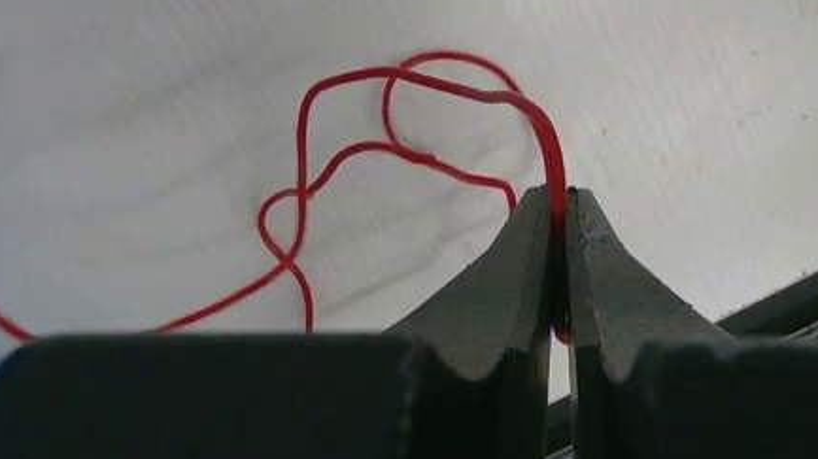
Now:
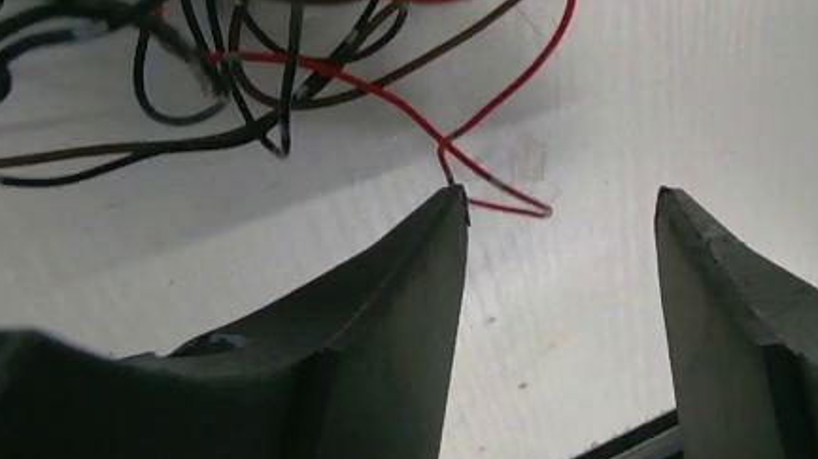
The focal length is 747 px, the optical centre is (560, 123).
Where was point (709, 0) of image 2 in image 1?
out of view
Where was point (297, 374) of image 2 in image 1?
on the gripper
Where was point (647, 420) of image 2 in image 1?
out of view
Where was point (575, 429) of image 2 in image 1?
out of view
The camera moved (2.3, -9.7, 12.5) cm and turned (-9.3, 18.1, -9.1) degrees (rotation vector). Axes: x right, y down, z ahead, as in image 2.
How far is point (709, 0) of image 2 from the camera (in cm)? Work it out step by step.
Match in image 1: out of view, so can't triangulate
Depth by eye ≈ 17.6 cm
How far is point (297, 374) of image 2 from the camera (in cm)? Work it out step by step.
Match in image 1: it moves with the camera, so can't triangulate
Depth by eye ≈ 6.1 cm
